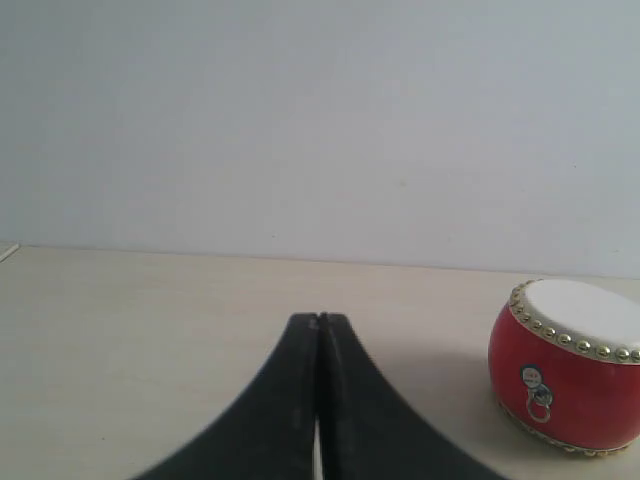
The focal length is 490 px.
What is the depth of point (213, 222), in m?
0.69
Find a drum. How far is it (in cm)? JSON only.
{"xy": [569, 365], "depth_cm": 37.6}
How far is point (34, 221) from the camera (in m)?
0.68
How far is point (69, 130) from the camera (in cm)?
63.6
